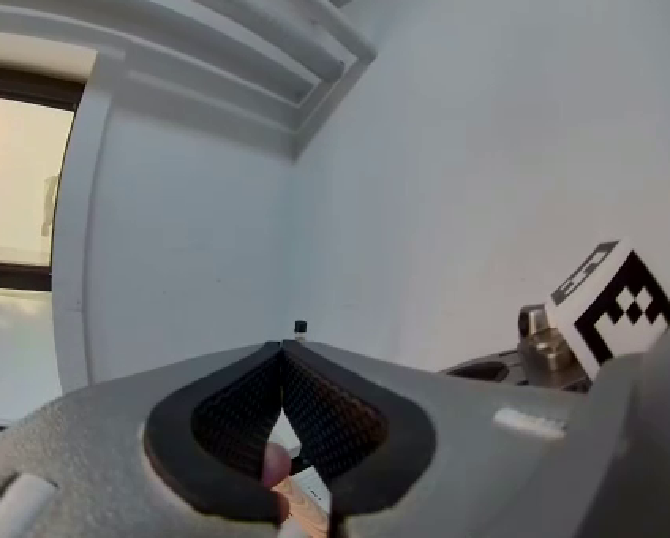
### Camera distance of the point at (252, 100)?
95.4 centimeters

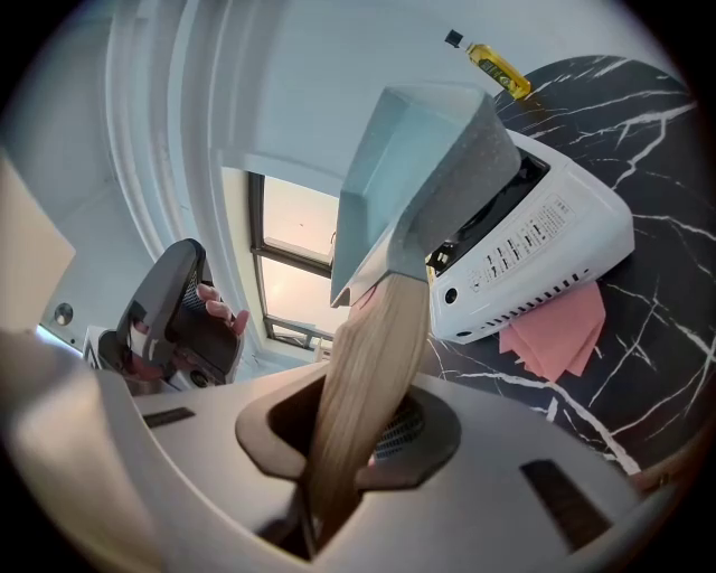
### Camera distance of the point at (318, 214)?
133.6 centimeters

